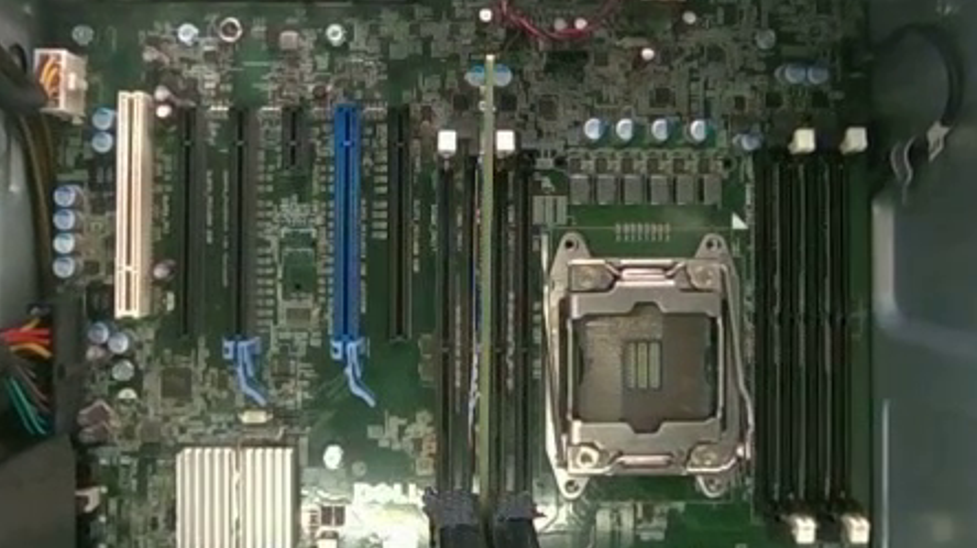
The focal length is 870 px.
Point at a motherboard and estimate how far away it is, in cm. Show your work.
Pixel: (331, 207)
Edge pixels: (88, 302), (866, 285)
Size in pixels = √((866 - 88)² + (302 - 285)²) = 778 px
Actual size ≈ 30.8 cm
Distance from the camera = focal length · actual size / size in pixels = 870 · 30.8 / 778 = 34.4 cm
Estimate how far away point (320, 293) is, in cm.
34.2
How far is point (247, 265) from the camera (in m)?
0.337
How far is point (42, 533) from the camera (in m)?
0.289
